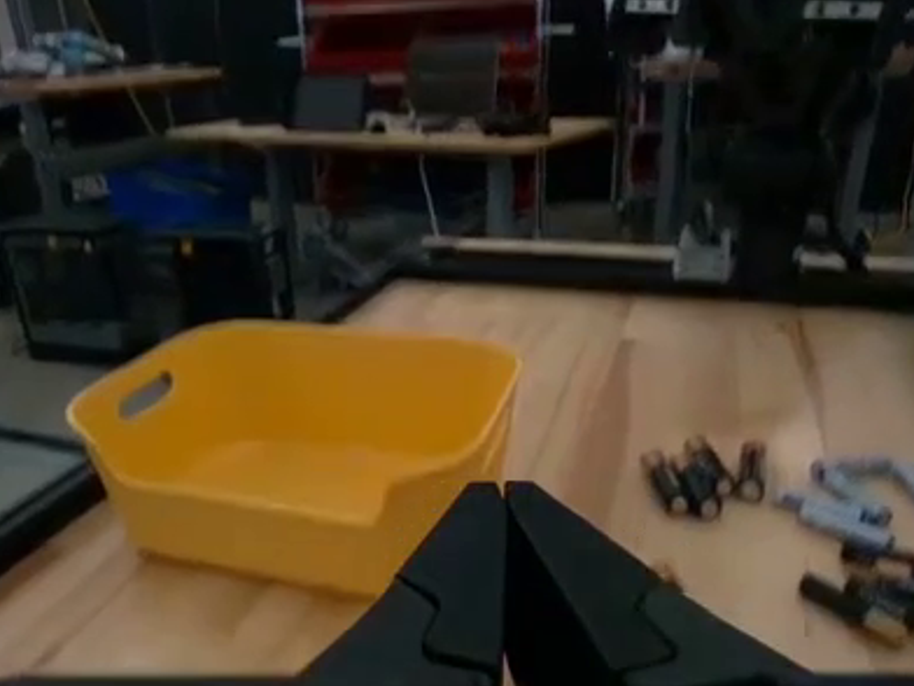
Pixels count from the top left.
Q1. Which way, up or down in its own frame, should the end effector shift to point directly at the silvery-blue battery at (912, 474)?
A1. Down.

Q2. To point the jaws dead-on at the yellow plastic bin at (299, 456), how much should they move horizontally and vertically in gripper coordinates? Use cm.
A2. 8.8 cm to the left, 14.0 cm down.

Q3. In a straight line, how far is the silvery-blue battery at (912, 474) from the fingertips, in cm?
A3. 38.9 cm.

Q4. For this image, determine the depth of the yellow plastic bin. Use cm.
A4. 45.4 cm.

